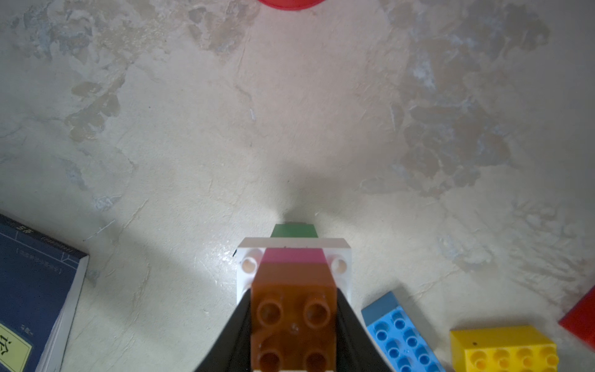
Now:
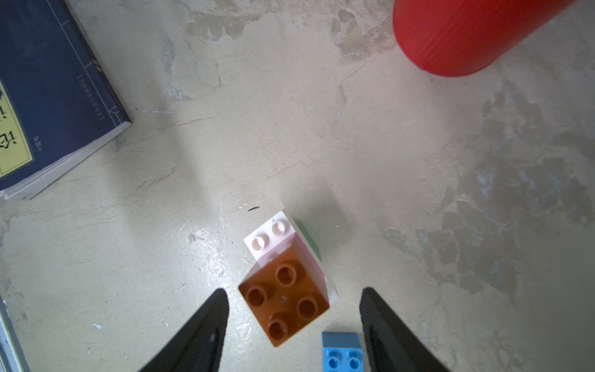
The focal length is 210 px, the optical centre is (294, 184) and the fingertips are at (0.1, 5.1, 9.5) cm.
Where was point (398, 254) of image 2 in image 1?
[385, 199]
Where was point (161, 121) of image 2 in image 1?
[110, 234]
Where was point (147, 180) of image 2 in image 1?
[135, 291]
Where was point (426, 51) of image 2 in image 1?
out of view
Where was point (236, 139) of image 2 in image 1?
[181, 203]
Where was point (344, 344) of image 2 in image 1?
[383, 311]
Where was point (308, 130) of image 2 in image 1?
[235, 147]
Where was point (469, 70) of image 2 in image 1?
out of view
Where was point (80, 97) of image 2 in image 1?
[29, 267]
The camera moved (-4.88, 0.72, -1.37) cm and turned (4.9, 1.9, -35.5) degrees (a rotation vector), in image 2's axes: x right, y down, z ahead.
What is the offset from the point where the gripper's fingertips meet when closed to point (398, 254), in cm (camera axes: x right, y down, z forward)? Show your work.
In image 1: (385, 199)
Lens distortion: small
With the camera's turn undone = (385, 199) rotated by (-4.9, -1.9, 35.5) degrees = (348, 264)
Shift in x = 348 - 398 = -50 px
Pixels from centre = 348 - 294 = 54 px
Depth = (focal length * move right - pixels from centre * move ahead) / shift = (210 * (-4.88) - 54 * (-1.37)) / (-50) = (-1024.8 - (-73.98)) / (-50) = -950.82 / (-50) = 19.0 cm
Right of the camera ≈ 9.6 cm
Down from the camera ≈ 5.9 cm
From the fingertips = (right, down, depth) - fingertips = (9.6, 5.9, 19.0) - (0.1, 5.1, 9.5) = (9.5, 0.8, 9.5) cm
Between the fingers? no
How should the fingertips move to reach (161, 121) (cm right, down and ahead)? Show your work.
In image 1: (110, 234)
Lens distortion: small
With the camera's turn undone = (110, 234) rotated by (-4.9, -1.9, 35.5) degrees = (98, 131)
Shift in x = 98 - 161 = -63 px
Pixels from centre = 98 - 294 = -196 px
Depth = (focal length * move right - pixels from centre * move ahead) / shift = (210 * (-4.88) - (-196) * (-1.37)) / (-63) = (-1024.8 - 268.52) / (-63) = -1293.32 / (-63) = 20.5 cm
Right of the camera ≈ -13.0 cm
Down from the camera ≈ -5.8 cm
From the fingertips = (right, down, depth) - fingertips = (-13.0, -5.8, 20.5) - (0.1, 5.1, 9.5) = (-13.1, -10.9, 11.0) cm
Between the fingers? no
